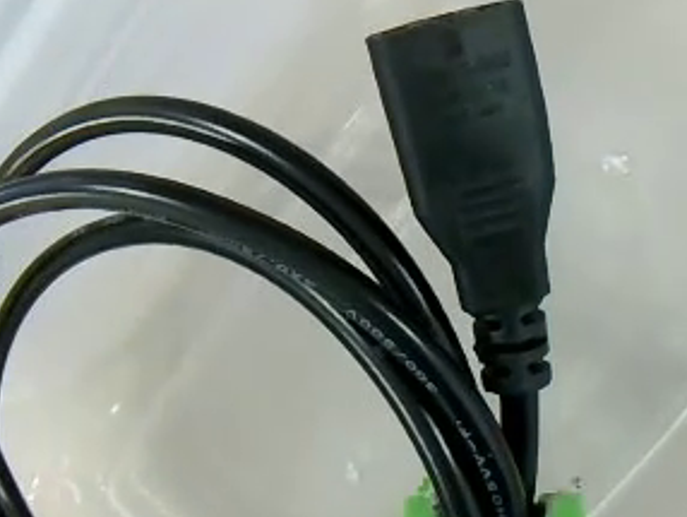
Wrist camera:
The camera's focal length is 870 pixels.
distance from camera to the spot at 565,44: 222mm
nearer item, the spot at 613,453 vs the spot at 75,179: the spot at 75,179
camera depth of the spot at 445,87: 116mm
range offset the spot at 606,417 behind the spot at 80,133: 86mm
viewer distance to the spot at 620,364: 228mm
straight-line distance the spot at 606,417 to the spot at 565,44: 103mm
